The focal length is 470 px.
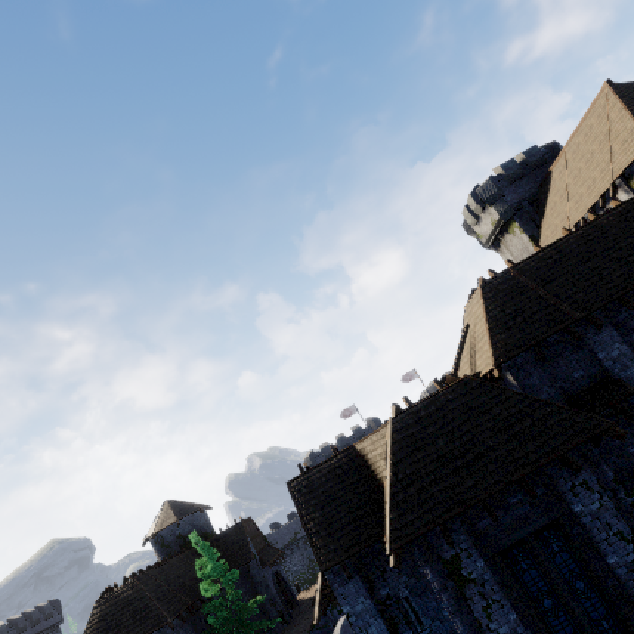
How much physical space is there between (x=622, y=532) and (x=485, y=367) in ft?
22.9

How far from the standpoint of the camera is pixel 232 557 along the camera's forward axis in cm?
3809

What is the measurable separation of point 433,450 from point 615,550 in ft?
17.3

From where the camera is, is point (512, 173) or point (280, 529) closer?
point (512, 173)

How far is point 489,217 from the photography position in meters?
43.5

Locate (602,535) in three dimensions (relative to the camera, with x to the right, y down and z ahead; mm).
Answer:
(7682, 5939, 12436)

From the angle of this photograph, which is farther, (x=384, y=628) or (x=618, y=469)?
(x=618, y=469)

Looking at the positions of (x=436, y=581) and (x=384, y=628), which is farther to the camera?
(x=384, y=628)

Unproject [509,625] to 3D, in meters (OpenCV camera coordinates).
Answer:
(5.12, 8.26, 11.98)

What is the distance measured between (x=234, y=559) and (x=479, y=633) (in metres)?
30.6

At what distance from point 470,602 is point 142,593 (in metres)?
23.7

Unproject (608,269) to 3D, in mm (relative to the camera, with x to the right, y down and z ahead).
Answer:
(10701, -1635, 17975)

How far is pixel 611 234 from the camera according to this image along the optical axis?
1920 cm

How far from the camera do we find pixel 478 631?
12.2 metres

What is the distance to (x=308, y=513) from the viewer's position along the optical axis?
55.3 ft

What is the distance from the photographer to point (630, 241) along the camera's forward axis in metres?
18.6

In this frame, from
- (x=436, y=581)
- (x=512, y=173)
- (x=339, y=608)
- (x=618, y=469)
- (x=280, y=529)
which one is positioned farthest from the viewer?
(x=280, y=529)

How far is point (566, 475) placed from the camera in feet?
42.6

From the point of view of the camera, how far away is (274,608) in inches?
1433

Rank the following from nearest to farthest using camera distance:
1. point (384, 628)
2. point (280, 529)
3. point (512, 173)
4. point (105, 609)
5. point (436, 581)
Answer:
1. point (436, 581)
2. point (384, 628)
3. point (105, 609)
4. point (512, 173)
5. point (280, 529)

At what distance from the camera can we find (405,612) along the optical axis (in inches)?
593

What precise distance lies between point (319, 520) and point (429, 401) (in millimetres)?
5905

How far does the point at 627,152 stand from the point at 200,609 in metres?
36.7
